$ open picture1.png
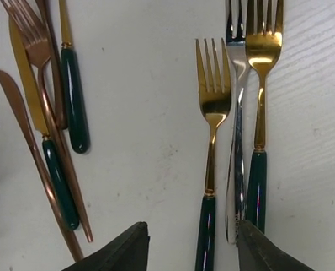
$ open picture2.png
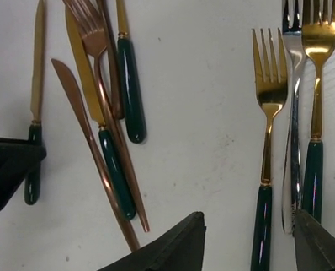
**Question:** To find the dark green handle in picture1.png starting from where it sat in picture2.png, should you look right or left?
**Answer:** left

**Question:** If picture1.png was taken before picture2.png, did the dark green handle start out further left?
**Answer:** yes

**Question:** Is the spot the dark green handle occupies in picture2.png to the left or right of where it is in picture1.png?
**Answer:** right

